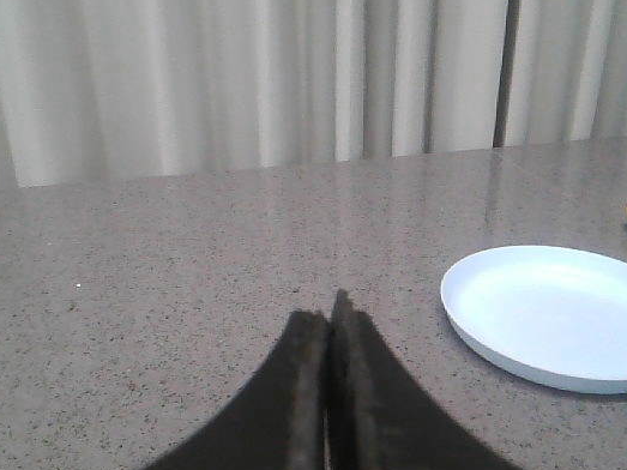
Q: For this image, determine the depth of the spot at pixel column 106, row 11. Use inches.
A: 27.7 inches.
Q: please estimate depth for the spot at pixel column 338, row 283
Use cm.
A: 51.0 centimetres.
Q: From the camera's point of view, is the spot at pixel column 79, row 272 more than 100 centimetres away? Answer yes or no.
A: No.
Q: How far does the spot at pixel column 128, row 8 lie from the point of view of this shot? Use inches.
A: 27.7 inches.
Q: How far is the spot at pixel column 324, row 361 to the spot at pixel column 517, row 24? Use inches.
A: 32.4 inches.
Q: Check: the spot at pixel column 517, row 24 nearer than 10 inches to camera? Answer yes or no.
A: No.
